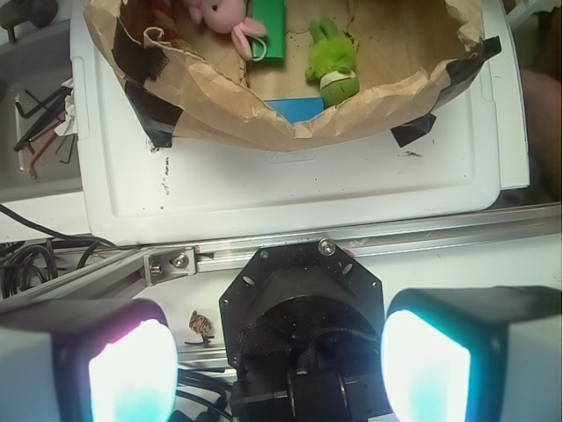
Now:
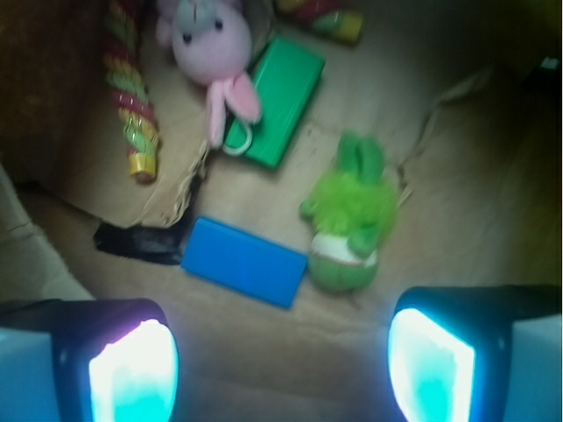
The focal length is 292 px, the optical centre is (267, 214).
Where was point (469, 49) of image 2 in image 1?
out of view
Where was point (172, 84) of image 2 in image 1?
[206, 44]
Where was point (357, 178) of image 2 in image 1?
[327, 39]
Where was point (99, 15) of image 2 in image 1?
[149, 22]
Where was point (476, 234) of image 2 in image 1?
[403, 49]
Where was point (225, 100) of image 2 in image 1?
[244, 32]
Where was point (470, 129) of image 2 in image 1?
out of view
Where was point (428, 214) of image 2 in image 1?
[373, 51]
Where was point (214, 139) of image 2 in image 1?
[248, 54]
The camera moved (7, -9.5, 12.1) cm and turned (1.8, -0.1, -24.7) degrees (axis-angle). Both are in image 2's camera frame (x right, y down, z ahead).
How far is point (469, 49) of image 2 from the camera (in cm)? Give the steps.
In image 1: out of view, so can't triangulate
Estimated depth ≈ 15.2 cm
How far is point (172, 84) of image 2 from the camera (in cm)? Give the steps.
In image 1: (206, 44)
Lens distortion: small
Without the rotation = (206, 44) rotated by (-1.8, 0.1, 24.7) degrees = (281, 46)
Shift in x = 281 − 172 = 109 px
Pixels from centre = 281 − 267 = 14 px
Depth = (focal length × move right − pixels from centre × move ahead) ÷ shift = (292 × 7 − 14 × 12.1) ÷ 109 = (2044 − 169.4) ÷ 109 = 1874.6 ÷ 109 = 17.2 cm
